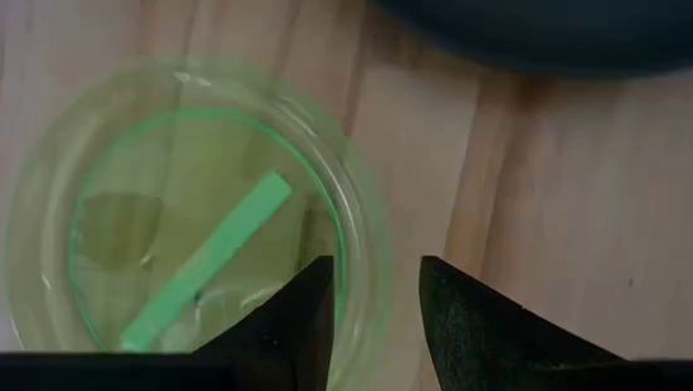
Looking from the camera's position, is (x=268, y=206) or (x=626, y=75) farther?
(x=268, y=206)

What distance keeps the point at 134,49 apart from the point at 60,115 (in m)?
0.044

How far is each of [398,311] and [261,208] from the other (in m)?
0.066

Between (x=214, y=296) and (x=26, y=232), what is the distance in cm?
9.2

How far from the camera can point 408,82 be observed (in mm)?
151

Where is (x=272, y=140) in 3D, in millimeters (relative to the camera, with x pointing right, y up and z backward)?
(-28, 21, -159)

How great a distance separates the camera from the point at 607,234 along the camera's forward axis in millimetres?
141

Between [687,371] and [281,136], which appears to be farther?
[281,136]

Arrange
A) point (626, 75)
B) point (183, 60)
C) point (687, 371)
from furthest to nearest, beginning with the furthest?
point (183, 60)
point (626, 75)
point (687, 371)

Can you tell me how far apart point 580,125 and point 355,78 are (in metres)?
0.081

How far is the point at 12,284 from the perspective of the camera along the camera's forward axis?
0.180m

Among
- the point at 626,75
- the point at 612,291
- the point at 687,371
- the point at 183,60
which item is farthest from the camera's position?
the point at 183,60

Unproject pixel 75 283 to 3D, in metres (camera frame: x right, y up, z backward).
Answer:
(-0.117, -0.038, -0.175)

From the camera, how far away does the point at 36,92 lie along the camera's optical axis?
177mm

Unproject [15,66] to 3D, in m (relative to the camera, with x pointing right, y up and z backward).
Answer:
(-0.143, 0.056, -0.178)

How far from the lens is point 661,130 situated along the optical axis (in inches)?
5.42

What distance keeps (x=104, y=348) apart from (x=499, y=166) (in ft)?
0.579

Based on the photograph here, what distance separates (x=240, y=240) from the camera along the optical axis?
16.2cm

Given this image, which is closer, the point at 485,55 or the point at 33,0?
the point at 485,55

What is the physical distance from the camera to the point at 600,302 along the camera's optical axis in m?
0.141

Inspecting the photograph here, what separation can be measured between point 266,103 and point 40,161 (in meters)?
0.105

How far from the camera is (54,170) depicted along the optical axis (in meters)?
0.176

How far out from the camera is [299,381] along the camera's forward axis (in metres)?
0.059
